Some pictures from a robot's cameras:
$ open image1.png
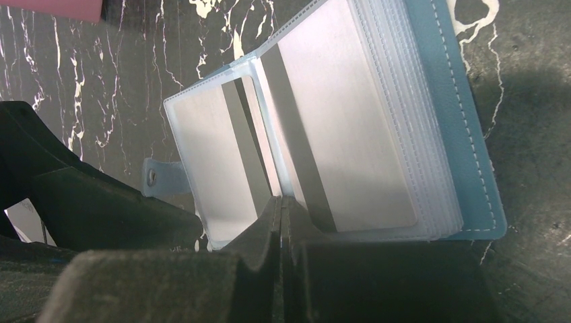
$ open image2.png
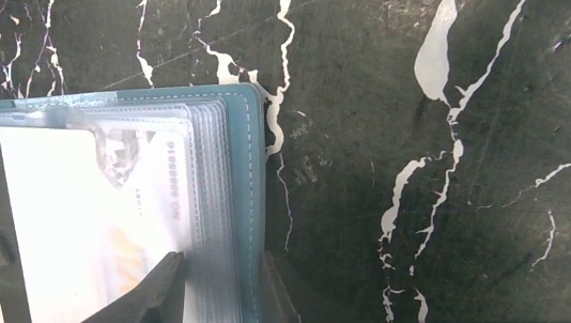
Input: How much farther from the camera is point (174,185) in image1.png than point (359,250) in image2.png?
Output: 3.0 cm
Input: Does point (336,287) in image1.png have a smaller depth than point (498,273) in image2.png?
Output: yes
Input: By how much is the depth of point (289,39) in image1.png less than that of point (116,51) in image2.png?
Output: 4.3 cm
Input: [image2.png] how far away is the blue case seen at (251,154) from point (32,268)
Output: 10.3 cm
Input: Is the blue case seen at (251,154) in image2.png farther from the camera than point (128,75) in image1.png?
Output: no
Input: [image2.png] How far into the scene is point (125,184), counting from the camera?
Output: 14.9 cm
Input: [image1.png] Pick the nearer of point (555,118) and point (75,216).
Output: point (555,118)
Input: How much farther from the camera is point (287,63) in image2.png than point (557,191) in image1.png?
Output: 4.9 cm
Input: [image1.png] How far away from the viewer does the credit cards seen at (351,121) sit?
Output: 10.8 cm
